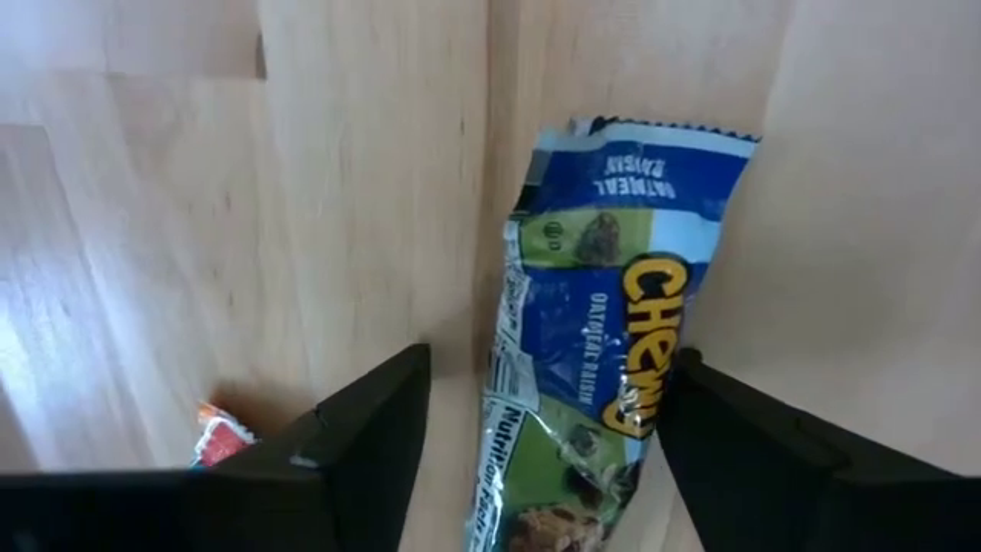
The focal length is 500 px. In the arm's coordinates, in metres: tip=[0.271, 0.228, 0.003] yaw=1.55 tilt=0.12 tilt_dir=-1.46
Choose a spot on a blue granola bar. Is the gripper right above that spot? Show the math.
Blue granola bar: at (606, 330)
Spot straight below the gripper: (540, 367)
Gap right in the picture ≈ 0.011 m
Gap up in the picture ≈ 0.020 m
Picture right, in the arm's axes = (cos(yaw), sin(yaw)) = (cos(1.55), sin(1.55)) = (0.021, 1.000)
Picture up, in the arm's axes = (-sin(yaw), cos(yaw)) = (-1.000, 0.021)
Move = gap right · picture right + gap up · picture up = 0.011 · (0.021, 1.000) + 0.020 · (-1.000, 0.021) = (-0.020, 0.011) m
New position = tip + move = (0.271, 0.228) + (-0.020, 0.011) = (0.251, 0.239) m
Length of the move = √((-0.020)² + 0.011²) = 0.023 m
Lined up (within 0.02 m)? 0.023 ≥ 0.02, so no
